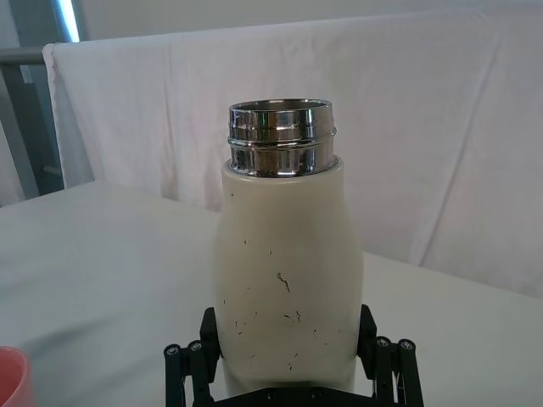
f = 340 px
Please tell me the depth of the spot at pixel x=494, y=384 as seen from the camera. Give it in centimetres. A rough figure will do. 27 centimetres.
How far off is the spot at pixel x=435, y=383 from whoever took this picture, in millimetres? 275 millimetres.
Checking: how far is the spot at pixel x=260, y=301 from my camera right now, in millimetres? 132 millimetres.
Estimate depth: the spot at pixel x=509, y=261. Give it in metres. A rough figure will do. 0.43 metres.
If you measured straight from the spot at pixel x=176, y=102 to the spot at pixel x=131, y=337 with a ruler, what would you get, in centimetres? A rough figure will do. 48 centimetres.
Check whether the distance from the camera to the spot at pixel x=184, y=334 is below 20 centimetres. No.
